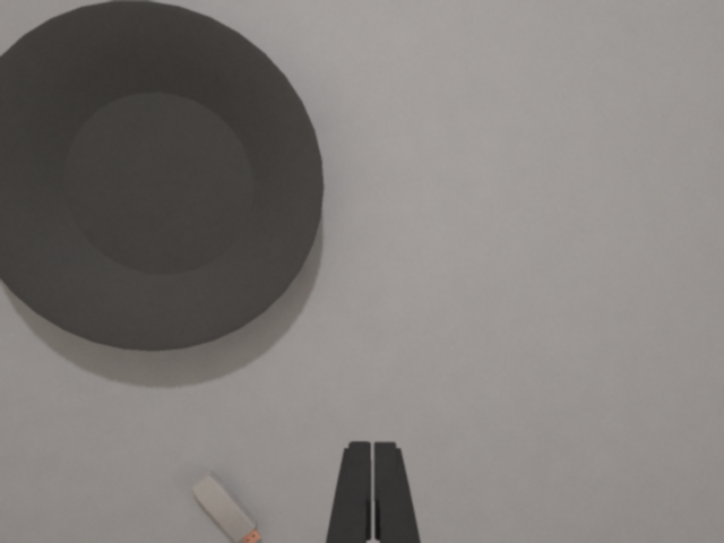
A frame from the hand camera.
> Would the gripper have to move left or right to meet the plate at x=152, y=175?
left
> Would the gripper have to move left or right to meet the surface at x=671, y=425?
right
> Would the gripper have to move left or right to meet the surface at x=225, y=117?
left
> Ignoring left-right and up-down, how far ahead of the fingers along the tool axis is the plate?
8.8 cm
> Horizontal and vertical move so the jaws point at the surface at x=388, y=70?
right: 0.8 cm, up: 13.4 cm
